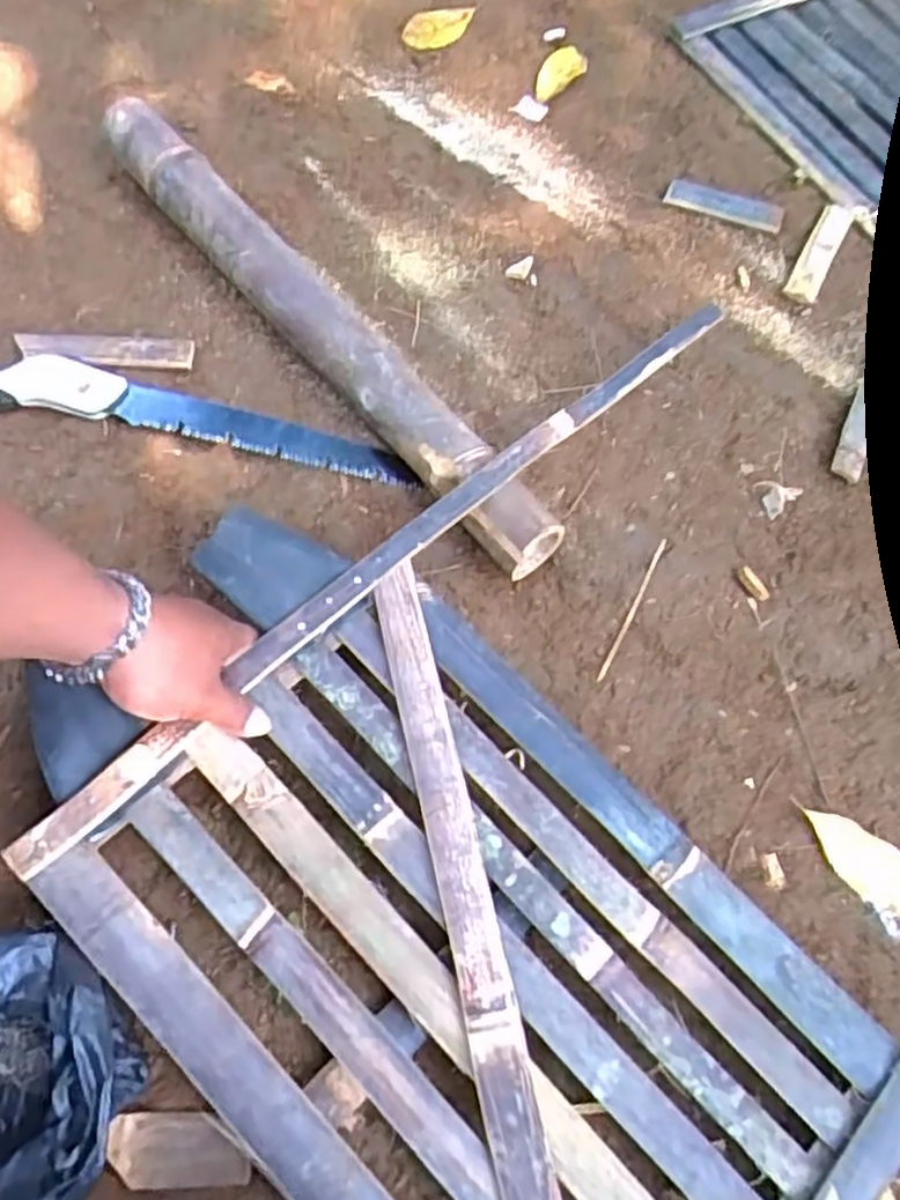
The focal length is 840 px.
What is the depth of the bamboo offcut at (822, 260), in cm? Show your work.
Edges: (841, 206), (796, 301)
True size ≈ 10.0 cm
Size in the image = √((841 - 796)² + (301 - 206)²) = 105 px
Distance = focal length · true size / size in the image = 840 · 10.0 / 105 = 80.0 cm
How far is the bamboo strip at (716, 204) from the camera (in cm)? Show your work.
Edges: (666, 190), (782, 222)
True size ≈ 11.8 cm
Size in the image = √((782 - 666)² + (222 - 190)²) = 120 px
Distance = focal length · true size / size in the image = 840 · 11.8 / 120 = 82.6 cm
